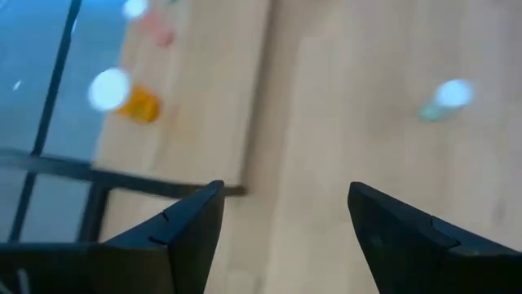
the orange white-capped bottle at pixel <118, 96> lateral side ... Left
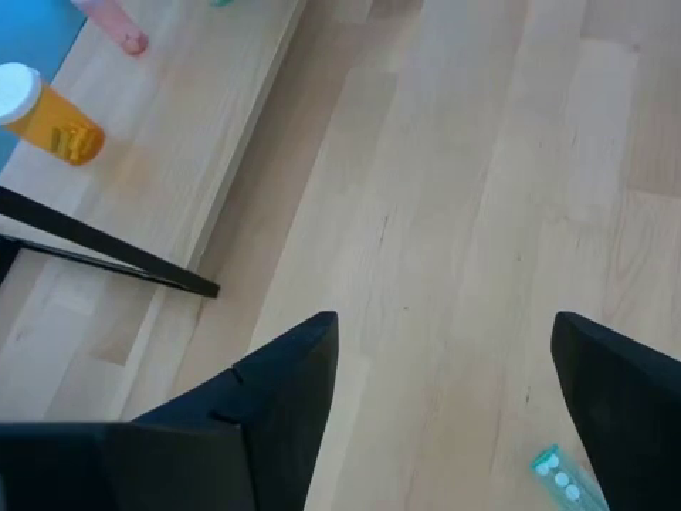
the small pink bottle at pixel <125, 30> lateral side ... Left
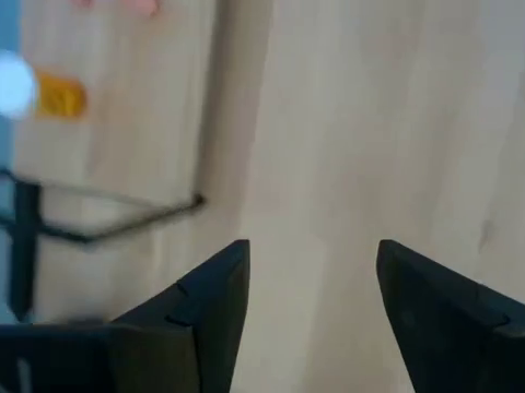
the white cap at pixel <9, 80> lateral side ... Left
